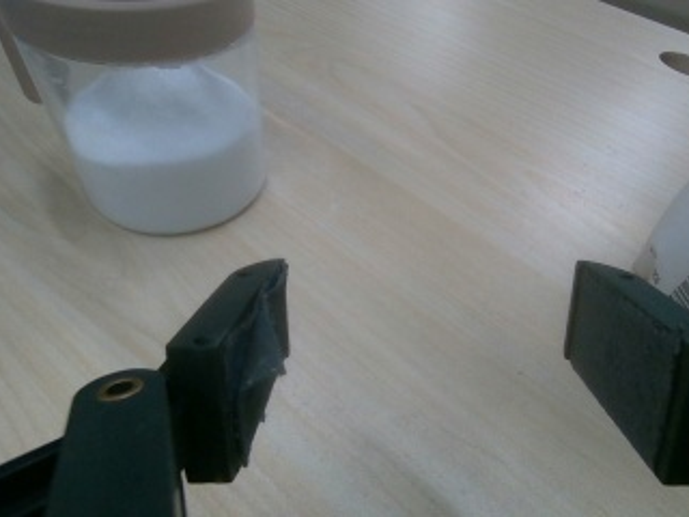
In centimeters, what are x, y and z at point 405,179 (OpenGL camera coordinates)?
(3.2, 4.1, -24.0)

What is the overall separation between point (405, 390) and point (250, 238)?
94 millimetres

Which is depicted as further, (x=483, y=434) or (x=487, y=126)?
(x=487, y=126)

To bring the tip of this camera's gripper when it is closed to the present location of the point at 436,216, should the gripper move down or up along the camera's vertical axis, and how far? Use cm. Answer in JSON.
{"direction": "up", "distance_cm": 2.7}

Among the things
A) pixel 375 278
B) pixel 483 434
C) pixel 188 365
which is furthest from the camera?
pixel 375 278

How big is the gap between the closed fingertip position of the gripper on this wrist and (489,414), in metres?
0.07

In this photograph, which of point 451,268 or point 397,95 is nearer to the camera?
point 451,268

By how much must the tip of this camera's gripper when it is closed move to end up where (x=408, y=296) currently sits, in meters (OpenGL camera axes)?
(0.007, -0.009, -0.078)

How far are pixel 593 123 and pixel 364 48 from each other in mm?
169

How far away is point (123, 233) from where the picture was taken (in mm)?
205

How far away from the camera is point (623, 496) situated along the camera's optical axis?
0.14 m

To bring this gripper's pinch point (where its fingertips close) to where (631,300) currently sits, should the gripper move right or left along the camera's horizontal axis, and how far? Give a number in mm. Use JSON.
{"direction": "right", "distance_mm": 31}

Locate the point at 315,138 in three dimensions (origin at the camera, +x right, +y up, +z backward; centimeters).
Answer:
(-1.5, 6.6, -26.0)

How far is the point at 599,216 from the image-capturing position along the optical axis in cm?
23.1

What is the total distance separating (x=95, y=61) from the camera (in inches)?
5.76

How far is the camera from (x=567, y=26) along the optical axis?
15.97 inches

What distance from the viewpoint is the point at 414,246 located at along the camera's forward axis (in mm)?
209

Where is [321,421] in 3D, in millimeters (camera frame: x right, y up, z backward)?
(-7, -53, -153)

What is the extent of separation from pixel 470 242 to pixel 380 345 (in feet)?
0.24

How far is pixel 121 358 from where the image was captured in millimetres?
166

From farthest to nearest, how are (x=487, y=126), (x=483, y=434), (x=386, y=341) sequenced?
(x=487, y=126) → (x=386, y=341) → (x=483, y=434)

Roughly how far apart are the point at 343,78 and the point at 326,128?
0.06 meters

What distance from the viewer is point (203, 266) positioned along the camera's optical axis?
0.20m

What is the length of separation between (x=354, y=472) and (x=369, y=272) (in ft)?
0.27

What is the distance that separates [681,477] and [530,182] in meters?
0.20

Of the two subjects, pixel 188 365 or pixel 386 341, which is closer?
pixel 188 365

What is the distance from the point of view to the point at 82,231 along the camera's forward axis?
0.673ft
